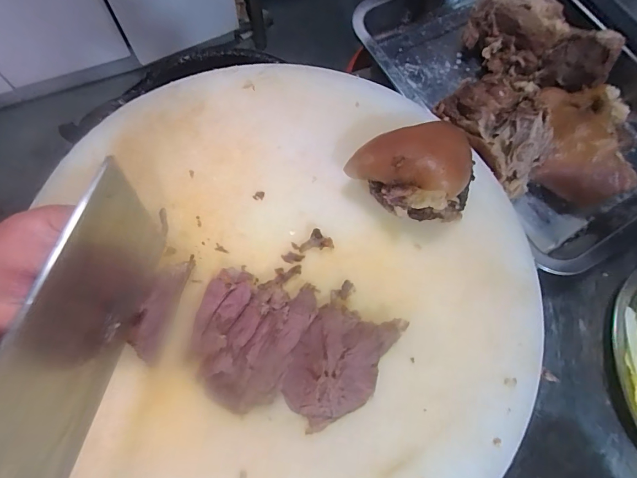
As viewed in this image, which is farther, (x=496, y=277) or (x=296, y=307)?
(x=496, y=277)

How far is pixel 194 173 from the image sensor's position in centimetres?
28.8

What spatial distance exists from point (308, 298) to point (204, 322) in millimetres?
68

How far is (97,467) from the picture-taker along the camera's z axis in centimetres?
21.5

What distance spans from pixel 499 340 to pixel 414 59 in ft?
1.135

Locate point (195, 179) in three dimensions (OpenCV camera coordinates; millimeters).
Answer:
(-97, -47, 288)

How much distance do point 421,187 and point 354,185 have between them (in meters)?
0.062

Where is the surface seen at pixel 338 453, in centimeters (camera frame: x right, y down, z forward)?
(1.2, 13.3, 22.7)

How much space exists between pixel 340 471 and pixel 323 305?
10.1 centimetres

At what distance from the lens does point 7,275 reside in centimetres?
18.7

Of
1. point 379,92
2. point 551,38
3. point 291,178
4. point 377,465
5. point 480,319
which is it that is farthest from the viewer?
point 551,38

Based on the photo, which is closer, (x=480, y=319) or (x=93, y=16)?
(x=480, y=319)

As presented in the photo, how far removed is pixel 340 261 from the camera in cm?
27.1

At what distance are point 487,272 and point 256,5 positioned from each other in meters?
1.752

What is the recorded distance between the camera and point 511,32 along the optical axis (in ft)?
1.326

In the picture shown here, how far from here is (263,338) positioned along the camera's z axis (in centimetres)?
22.4

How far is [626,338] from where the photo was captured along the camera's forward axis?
337 mm

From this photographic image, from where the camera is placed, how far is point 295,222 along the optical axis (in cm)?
27.9

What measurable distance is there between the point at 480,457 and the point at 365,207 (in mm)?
184

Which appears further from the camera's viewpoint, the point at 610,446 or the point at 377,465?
the point at 610,446

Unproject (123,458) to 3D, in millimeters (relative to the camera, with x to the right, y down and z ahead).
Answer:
(-116, 131, 218)

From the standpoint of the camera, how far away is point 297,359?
0.234m

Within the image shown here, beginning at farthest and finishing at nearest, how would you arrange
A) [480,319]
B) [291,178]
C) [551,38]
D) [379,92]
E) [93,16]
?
[93,16], [551,38], [379,92], [291,178], [480,319]
